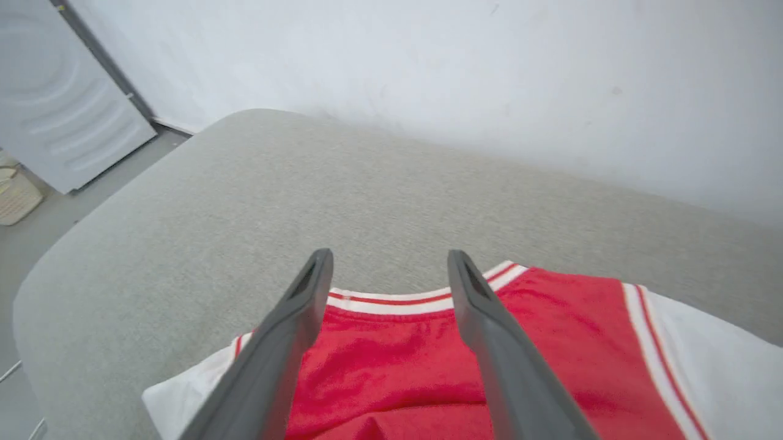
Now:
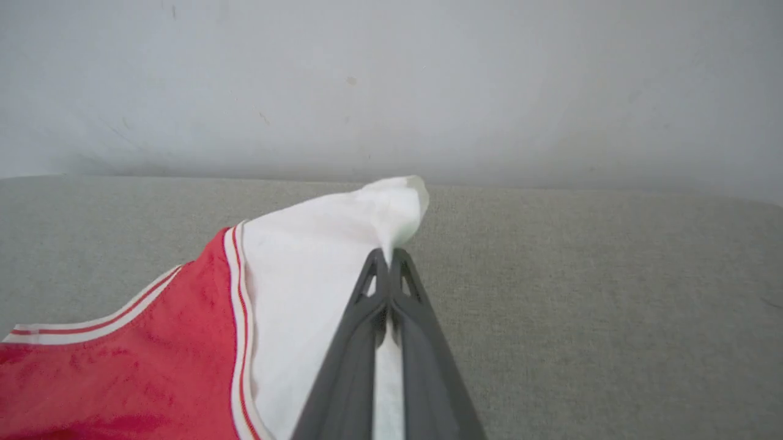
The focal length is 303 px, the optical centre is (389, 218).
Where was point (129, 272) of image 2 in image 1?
[378, 184]
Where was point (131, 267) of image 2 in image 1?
[379, 181]
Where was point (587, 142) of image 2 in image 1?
out of view
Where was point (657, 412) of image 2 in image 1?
out of view
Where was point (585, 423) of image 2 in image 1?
out of view
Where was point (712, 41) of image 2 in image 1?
out of view
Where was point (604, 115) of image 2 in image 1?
out of view
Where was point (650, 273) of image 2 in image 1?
out of view
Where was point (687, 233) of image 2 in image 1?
out of view
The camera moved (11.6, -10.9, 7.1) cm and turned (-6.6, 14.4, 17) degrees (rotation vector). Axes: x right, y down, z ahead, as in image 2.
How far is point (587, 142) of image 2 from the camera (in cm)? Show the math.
In image 1: out of view, so can't triangulate
Estimated depth ≈ 33.0 cm
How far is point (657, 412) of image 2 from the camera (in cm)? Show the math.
In image 1: out of view, so can't triangulate
Estimated depth ≈ 16.7 cm
